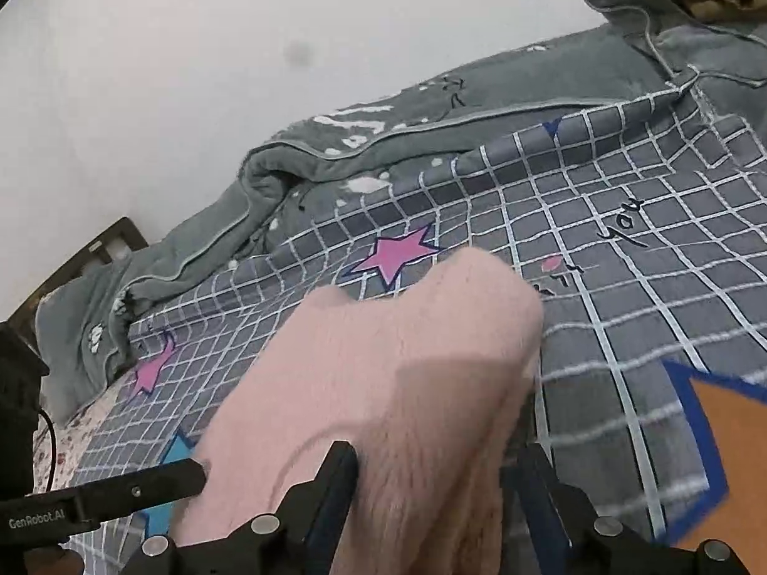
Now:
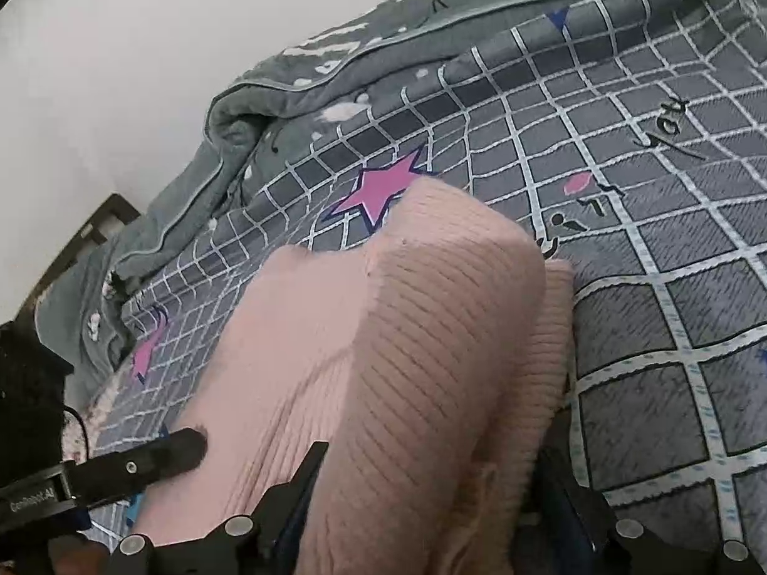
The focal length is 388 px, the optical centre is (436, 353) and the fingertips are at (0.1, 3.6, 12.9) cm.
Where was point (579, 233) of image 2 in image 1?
[549, 297]
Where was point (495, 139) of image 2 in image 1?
[492, 225]
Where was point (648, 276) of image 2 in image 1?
[593, 324]
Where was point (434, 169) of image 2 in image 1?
[440, 245]
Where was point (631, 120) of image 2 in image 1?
[597, 217]
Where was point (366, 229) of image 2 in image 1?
[382, 287]
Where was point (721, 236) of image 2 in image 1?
[647, 299]
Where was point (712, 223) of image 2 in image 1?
[642, 291]
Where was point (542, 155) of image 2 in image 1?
[528, 241]
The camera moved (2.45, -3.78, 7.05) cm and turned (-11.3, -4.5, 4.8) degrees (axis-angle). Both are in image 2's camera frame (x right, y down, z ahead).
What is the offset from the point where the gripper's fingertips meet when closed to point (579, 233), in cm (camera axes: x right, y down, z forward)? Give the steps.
In image 1: (549, 297)
Lens distortion: too large to triangulate
Depth by eye ~ 16.6 cm
Right of the camera ~ 6.6 cm
Down from the camera ~ -5.6 cm
From the fingertips = (right, down, depth) - fingertips = (6.6, -5.6, 16.6) - (0.1, 3.6, 12.9) = (6.5, -9.2, 3.7) cm
Between the fingers? no
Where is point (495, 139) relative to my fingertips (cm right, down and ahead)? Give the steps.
In image 1: (492, 225)
Lens distortion: too large to triangulate
Depth by eye ~ 27.4 cm
Right of the camera ~ 4.7 cm
Down from the camera ~ -17.2 cm
From the fingertips = (right, down, depth) - fingertips = (4.7, -17.2, 27.4) - (0.1, 3.6, 12.9) = (4.6, -20.8, 14.5) cm
Between the fingers? no
